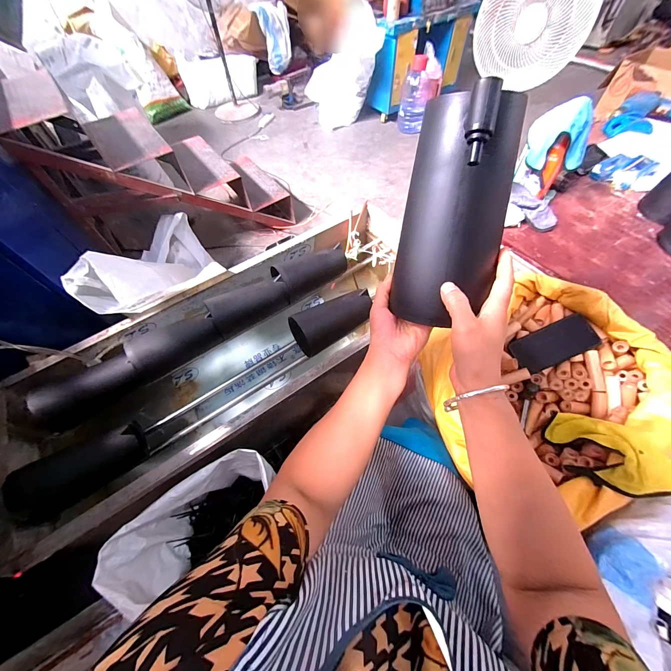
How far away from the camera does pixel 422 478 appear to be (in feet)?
1.74

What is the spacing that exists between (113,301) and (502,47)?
157.7 centimetres

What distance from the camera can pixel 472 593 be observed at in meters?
0.44

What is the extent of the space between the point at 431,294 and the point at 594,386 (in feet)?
1.58

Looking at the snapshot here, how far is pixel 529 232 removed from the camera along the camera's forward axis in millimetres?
753

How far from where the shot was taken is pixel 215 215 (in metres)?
1.95

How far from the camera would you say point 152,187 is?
4.217 feet

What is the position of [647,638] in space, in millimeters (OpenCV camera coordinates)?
(445, 431, 407)

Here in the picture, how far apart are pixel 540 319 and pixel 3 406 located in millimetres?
1393

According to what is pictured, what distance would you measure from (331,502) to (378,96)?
2866 mm

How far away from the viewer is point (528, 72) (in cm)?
100.7

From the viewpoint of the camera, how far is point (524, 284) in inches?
23.42

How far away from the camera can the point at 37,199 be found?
3.404 feet

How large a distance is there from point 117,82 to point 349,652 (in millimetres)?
2882

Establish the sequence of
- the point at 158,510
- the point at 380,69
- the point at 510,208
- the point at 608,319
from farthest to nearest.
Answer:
the point at 380,69 → the point at 510,208 → the point at 158,510 → the point at 608,319

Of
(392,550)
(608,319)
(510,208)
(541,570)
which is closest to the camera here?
(541,570)

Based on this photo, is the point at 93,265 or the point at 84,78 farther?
the point at 84,78

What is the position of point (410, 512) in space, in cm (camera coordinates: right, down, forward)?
(13.4, 31.6, 50.9)

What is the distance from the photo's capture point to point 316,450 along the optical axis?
1.178 ft

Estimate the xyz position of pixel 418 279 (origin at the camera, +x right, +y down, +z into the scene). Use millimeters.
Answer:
(102, -69, 352)

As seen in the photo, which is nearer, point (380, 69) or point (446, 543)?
point (446, 543)

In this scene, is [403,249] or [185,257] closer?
[403,249]

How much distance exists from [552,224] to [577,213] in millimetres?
115
